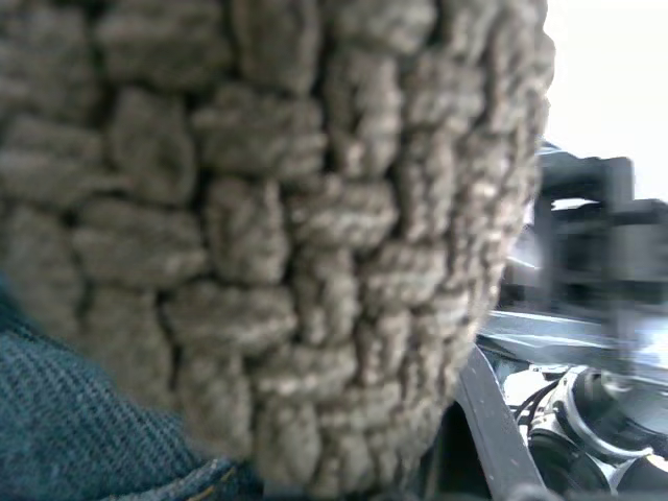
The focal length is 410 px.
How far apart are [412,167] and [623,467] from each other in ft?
1.094

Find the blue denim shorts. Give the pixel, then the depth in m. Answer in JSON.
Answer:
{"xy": [74, 437], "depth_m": 0.074}

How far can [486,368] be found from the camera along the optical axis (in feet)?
0.240

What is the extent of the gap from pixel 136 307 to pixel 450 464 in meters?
0.052

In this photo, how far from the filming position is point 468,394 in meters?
0.067

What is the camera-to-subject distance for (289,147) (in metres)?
0.050

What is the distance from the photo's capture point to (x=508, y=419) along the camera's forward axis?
0.218ft

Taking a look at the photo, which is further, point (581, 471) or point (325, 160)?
point (581, 471)

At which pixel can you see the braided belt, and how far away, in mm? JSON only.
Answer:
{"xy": [283, 229], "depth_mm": 52}

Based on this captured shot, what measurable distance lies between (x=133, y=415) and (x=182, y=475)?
0.015 meters

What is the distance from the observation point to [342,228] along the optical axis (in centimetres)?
5.3

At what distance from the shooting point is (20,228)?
53 millimetres

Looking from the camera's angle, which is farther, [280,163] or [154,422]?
[154,422]

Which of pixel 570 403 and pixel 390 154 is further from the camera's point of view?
pixel 570 403

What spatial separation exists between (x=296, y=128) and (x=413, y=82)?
0.61 inches

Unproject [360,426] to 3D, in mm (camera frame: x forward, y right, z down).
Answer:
(59, 4, 25)

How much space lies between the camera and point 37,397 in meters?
0.072

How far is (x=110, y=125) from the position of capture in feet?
0.165

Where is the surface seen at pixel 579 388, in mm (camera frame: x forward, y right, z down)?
(310, 186, 106)
